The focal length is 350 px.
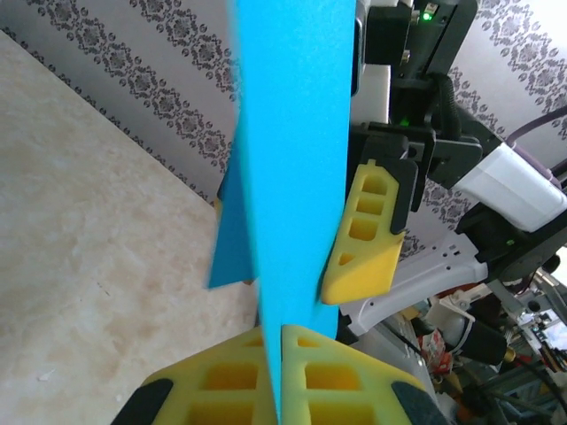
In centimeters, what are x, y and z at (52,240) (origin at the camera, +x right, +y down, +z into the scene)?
(-26.7, 3.0, 41.0)

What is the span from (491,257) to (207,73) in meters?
0.565

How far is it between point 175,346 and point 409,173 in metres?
0.388

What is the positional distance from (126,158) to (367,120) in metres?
0.535

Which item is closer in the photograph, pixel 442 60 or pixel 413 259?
pixel 442 60

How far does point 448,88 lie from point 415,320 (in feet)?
3.394

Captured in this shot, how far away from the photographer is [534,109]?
649 millimetres

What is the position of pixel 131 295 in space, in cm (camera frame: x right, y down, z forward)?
(-18.6, 10.2, 44.2)

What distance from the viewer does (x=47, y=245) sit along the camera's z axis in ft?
1.317

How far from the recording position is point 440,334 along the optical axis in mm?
1046

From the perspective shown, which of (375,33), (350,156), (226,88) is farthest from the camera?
(226,88)

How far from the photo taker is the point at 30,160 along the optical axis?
0.461 metres

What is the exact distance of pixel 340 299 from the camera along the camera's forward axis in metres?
0.138

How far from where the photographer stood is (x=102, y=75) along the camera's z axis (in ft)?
2.246

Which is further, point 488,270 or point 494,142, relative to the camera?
point 488,270

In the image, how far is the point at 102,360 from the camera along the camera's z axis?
36.3cm

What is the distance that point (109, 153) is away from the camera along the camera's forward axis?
58.9cm

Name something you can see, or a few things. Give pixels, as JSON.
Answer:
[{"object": "sheet", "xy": [292, 133]}]
